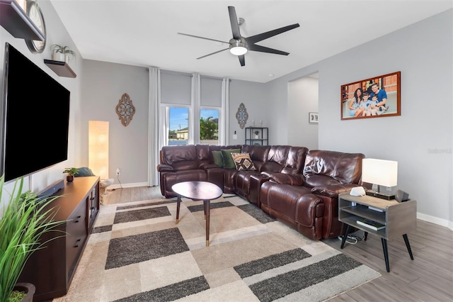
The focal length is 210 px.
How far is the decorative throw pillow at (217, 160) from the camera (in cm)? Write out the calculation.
Opposite edges: (216, 150), (220, 167)
Real size ≈ 39.1 cm
Apparent size = sqrt((220 - 216)^2 + (167 - 150)^2) = 17 px
Distance from the camera = focal length * real size / apparent size = 210 * 39.1 / 17 = 483.0 cm
